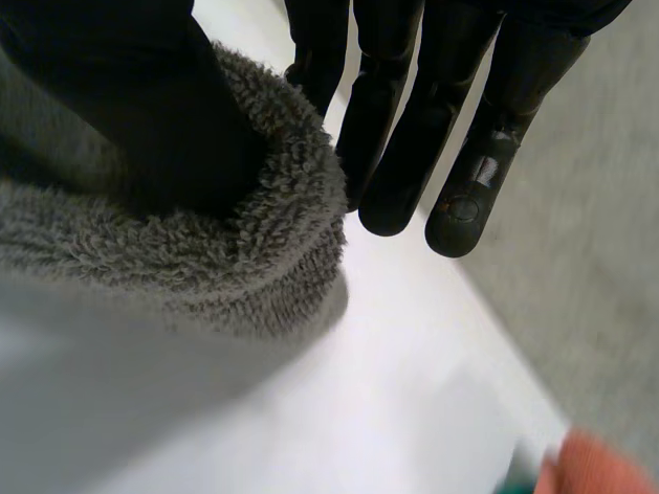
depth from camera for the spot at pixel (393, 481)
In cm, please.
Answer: about 26 centimeters
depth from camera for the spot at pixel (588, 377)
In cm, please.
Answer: about 58 centimeters
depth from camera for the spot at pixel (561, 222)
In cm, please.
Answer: about 58 centimeters
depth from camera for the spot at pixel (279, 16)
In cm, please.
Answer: about 75 centimeters
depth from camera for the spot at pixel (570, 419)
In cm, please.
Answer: about 60 centimeters
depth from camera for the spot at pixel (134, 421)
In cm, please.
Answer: about 17 centimeters
